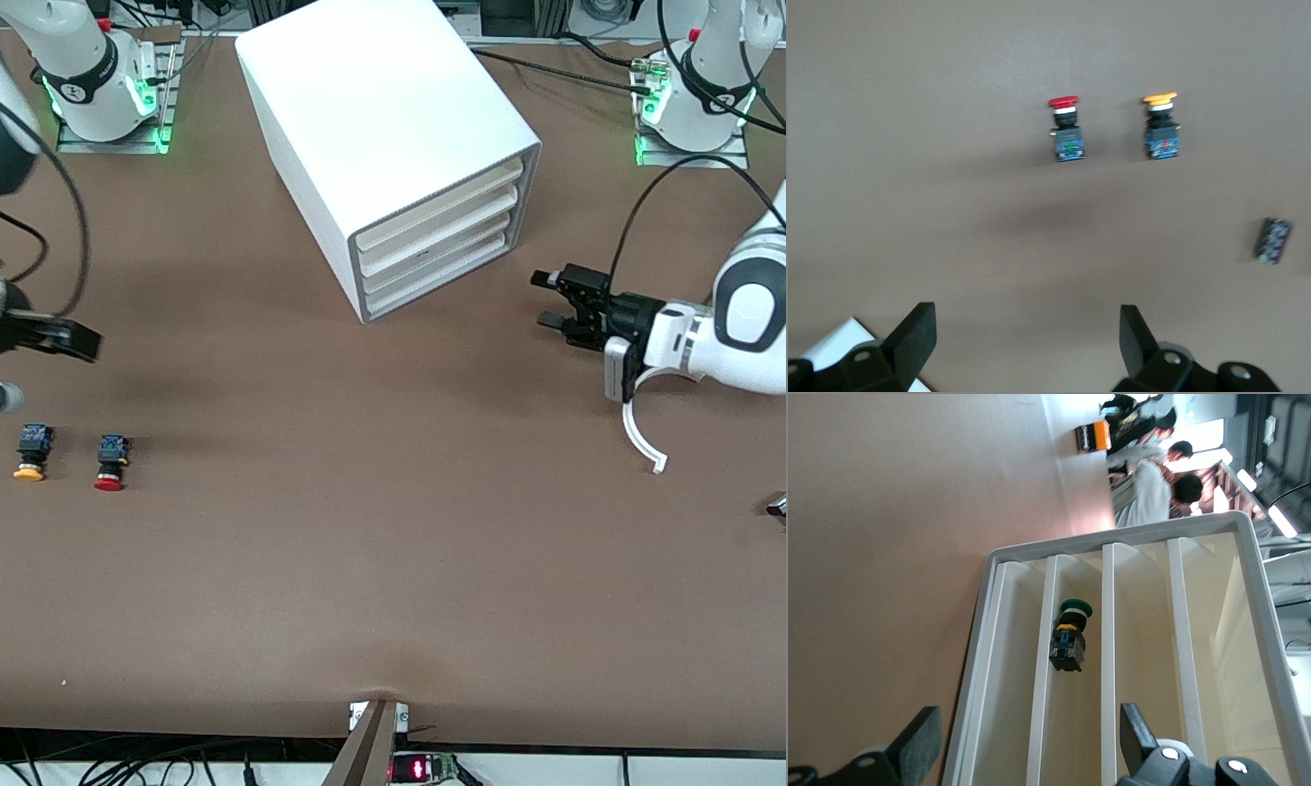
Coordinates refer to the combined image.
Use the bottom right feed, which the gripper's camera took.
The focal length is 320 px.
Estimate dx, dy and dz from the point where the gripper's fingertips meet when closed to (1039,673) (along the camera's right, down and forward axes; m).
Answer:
(-0.002, 0.016, 0.144)

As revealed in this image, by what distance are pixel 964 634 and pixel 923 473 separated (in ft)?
0.54

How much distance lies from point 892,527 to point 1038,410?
0.47 metres

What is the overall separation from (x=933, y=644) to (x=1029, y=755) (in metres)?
0.13

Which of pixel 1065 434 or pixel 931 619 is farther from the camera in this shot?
pixel 1065 434

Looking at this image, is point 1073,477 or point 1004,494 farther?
point 1073,477

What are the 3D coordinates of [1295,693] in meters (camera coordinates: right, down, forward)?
(0.174, 0.072, 0.224)

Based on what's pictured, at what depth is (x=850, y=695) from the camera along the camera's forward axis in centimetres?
21.5

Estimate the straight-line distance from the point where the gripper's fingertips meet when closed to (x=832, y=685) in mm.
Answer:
138

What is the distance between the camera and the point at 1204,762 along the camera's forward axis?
230 millimetres

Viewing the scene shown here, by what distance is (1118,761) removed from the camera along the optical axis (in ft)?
0.82

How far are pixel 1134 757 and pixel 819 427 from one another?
269 millimetres

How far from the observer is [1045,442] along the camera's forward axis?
0.63 metres

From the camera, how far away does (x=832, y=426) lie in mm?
217

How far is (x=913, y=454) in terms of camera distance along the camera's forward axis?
0.29 m

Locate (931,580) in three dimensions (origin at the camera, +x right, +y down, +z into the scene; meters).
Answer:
(-0.114, -0.012, 0.297)

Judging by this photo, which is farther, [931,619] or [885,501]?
[931,619]

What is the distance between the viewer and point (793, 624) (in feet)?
0.61

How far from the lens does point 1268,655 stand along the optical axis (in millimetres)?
242

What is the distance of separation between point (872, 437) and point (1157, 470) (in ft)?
6.56

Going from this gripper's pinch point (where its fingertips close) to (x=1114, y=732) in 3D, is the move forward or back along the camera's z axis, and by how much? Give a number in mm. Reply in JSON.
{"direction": "forward", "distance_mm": 89}

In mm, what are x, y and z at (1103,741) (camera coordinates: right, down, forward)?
(41, 119, 252)

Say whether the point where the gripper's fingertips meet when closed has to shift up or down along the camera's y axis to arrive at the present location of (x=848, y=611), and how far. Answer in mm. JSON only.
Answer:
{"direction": "up", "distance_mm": 50}

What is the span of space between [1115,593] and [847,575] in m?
0.23

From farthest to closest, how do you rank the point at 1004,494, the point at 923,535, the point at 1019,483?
1. the point at 1019,483
2. the point at 1004,494
3. the point at 923,535

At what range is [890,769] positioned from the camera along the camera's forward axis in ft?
0.34

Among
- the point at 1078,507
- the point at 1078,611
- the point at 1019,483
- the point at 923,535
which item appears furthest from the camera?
the point at 1078,507
